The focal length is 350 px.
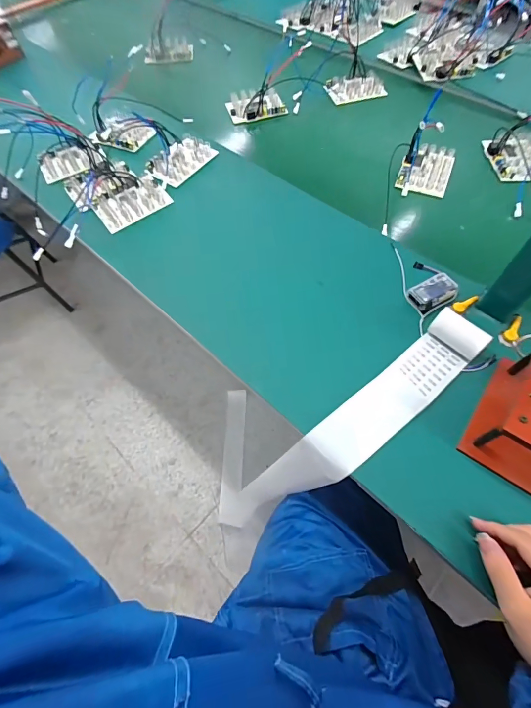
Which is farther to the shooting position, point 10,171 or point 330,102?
point 330,102

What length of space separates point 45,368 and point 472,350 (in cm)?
137.0

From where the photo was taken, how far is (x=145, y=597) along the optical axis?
972 millimetres

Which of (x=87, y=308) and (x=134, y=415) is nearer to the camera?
(x=134, y=415)

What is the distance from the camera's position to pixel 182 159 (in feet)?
2.253

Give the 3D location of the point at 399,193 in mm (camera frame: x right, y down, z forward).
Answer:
(248, -297, 645)

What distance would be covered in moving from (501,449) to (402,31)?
42.54 inches

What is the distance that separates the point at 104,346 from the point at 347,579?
1.212 m

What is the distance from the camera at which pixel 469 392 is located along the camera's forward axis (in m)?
0.438

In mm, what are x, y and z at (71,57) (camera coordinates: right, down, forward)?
(-569, -872, 1024)

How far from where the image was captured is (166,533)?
3.461 ft

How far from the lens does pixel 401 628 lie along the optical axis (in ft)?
1.473

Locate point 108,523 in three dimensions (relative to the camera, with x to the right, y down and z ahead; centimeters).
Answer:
(-48.5, 52.3, 107.3)

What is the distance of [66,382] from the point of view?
1303 millimetres

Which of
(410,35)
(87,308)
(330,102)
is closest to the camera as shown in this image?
(330,102)

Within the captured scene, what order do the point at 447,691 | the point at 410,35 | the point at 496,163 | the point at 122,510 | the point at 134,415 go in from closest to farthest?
the point at 447,691
the point at 496,163
the point at 410,35
the point at 122,510
the point at 134,415

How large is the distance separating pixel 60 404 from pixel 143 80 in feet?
3.491

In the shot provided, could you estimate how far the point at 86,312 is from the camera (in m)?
1.487

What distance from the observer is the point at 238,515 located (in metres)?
1.067

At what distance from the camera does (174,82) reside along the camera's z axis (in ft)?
3.062

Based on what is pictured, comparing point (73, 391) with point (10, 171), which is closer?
point (10, 171)

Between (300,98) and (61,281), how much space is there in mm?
1305

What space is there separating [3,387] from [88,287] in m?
0.508
